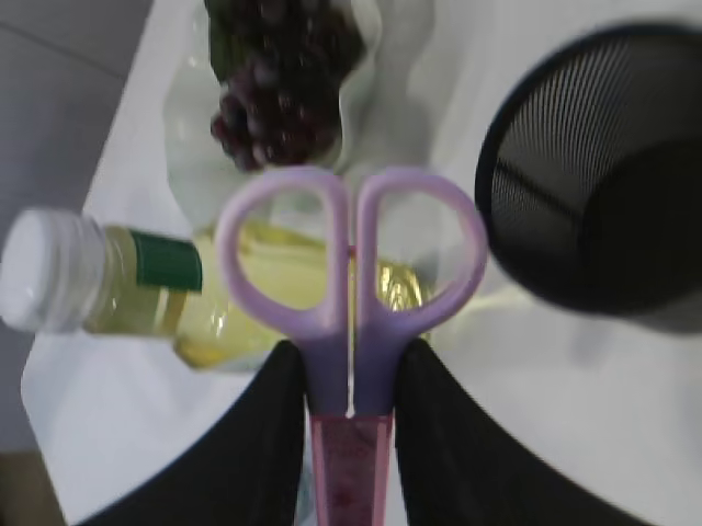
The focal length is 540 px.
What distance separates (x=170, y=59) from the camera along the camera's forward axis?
1.909 ft

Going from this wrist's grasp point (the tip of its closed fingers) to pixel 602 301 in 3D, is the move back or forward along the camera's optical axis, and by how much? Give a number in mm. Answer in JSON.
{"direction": "forward", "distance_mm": 31}

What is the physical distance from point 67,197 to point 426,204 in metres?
0.905

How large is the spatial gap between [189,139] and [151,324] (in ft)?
0.895

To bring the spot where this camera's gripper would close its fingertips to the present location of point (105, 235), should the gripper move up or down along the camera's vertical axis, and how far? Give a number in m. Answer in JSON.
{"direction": "up", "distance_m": 0.028}

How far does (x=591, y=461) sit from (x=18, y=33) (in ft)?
3.277

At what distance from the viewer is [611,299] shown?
0.151 m

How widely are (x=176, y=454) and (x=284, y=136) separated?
0.950ft

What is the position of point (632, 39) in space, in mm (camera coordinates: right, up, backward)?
(81, 59, -157)

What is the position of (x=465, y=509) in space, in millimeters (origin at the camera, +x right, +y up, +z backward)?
(13, -31, -62)

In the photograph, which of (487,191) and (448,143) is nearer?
(487,191)

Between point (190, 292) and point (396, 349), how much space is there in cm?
12.1

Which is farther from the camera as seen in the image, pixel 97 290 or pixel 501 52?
pixel 501 52

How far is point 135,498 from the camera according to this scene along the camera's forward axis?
0.065 meters

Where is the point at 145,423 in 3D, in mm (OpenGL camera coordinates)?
(-191, -166, -497)

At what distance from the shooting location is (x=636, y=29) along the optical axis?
154 mm

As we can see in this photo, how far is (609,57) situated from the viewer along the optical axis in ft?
0.548

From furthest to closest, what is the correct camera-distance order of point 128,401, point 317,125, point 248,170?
1. point 128,401
2. point 248,170
3. point 317,125

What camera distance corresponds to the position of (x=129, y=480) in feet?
1.621

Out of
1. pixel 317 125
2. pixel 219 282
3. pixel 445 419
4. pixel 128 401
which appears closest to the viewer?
pixel 445 419

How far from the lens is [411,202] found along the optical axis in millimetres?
334

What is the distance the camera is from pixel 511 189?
0.199 metres

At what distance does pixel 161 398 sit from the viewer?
1.596 feet

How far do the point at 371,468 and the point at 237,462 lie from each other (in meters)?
0.055

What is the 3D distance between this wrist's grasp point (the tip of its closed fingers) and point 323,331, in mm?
17

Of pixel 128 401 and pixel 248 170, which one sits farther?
pixel 128 401

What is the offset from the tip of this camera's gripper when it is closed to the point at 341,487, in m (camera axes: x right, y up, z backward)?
(-0.001, -0.029, 0.000)
